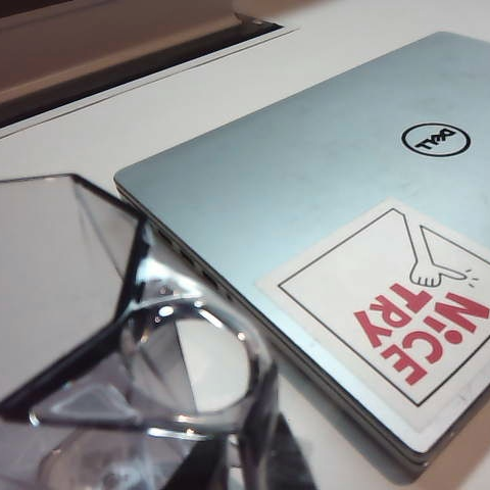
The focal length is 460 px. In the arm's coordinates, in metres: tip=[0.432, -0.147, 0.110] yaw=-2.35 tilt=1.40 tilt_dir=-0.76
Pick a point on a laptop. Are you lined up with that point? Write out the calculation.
Laptop: pixel (404, 214)
Going straight down, the gripper lands: below the picture
Gap right in the picture: about 0.056 m
Gap up in the picture: about 0.141 m
Picture right, in the arm's axes = (cos(yaw), sin(yaw)) = (cos(-2.35), sin(-2.35)) = (-0.703, -0.711)
Picture up, in the arm's axes = (-sin(yaw), cos(yaw)) = (0.711, -0.703)
Move = gap right * picture right + gap up * picture up = 0.056 * (-0.703, -0.711) + 0.141 * (0.711, -0.703) = (0.061, -0.139) m
New position = tip + move = (0.432, -0.147) + (0.061, -0.139) = (0.493, -0.286) m
Distance to move = sqrt(0.061^2 + (-0.139)^2) = 0.152 m
Lined up (within 0.02 m)? 0.152 >= 0.02, so no
